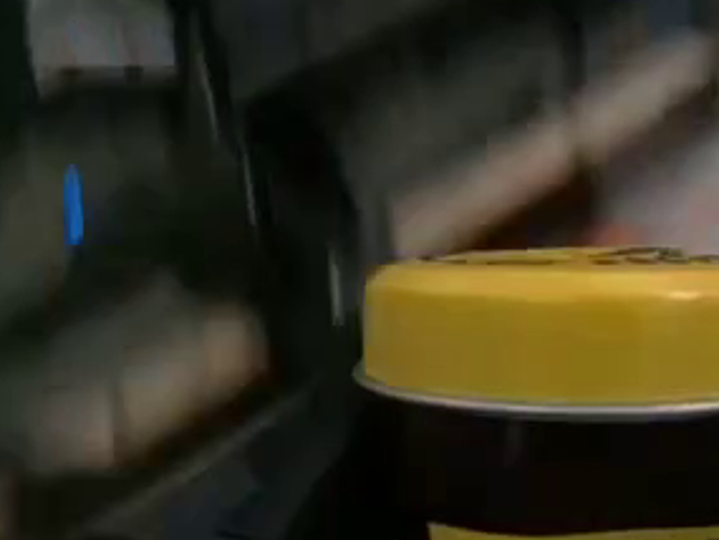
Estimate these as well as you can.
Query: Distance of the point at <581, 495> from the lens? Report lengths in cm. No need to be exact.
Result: I'd say 7 cm.
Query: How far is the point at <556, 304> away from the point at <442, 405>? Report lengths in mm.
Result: About 15 mm, straight-line.
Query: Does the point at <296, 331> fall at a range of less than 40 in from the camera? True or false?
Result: true
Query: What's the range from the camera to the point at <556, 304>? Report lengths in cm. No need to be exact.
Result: 7 cm, roughly.
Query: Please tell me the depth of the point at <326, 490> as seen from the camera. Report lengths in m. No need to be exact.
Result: I'd say 0.07 m.
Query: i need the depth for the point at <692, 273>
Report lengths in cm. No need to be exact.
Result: 7 cm.
